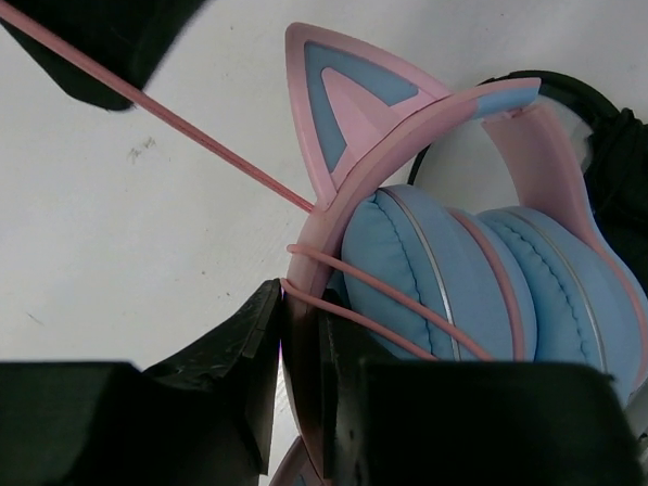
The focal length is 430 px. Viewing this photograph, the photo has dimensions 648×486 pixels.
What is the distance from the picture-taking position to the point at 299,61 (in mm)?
127

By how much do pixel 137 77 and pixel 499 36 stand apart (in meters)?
0.298

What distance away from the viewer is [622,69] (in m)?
0.294

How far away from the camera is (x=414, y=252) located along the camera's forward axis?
0.376 feet

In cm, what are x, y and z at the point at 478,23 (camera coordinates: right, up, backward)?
(11.1, 15.9, -30.9)

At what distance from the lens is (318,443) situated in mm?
119

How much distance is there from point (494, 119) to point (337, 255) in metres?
0.075

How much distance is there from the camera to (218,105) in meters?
0.338

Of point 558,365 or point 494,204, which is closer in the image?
point 558,365

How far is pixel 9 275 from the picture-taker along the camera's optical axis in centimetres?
36.3

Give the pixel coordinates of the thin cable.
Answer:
(219, 146)

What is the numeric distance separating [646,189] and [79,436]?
302 millimetres

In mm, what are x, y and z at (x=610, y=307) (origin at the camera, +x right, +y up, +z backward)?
(85, -19, -127)

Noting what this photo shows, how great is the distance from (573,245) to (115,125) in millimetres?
346

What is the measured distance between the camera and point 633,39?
0.961ft

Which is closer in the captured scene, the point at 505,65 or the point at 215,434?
the point at 215,434

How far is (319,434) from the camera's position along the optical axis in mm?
119

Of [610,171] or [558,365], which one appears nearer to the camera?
[558,365]
